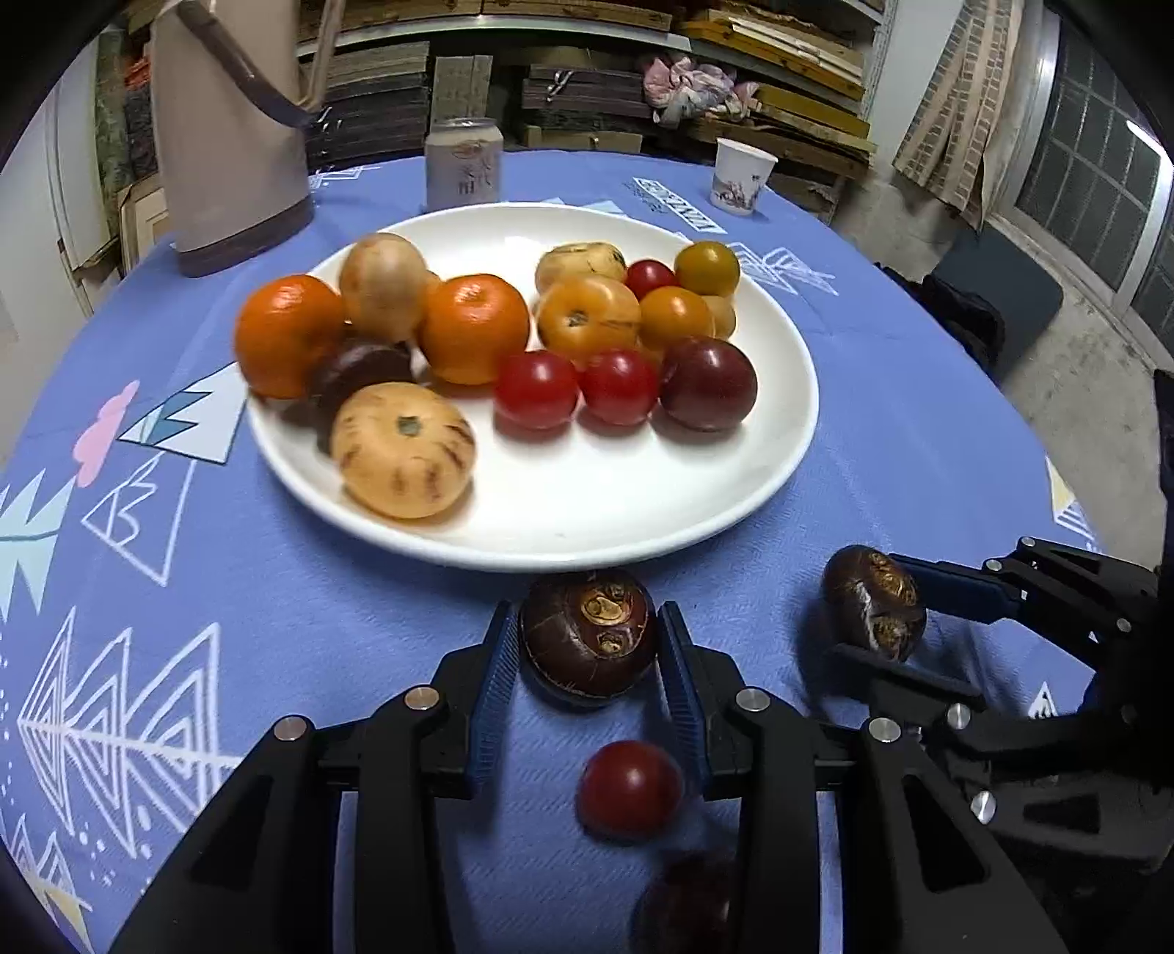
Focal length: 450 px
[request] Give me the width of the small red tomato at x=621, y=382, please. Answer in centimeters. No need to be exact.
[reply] 3cm
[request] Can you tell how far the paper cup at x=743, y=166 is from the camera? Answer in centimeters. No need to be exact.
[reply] 37cm
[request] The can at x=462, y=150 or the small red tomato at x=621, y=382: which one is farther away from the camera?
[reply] The can
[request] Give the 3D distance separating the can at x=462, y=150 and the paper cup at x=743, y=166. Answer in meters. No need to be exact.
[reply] 0.31m
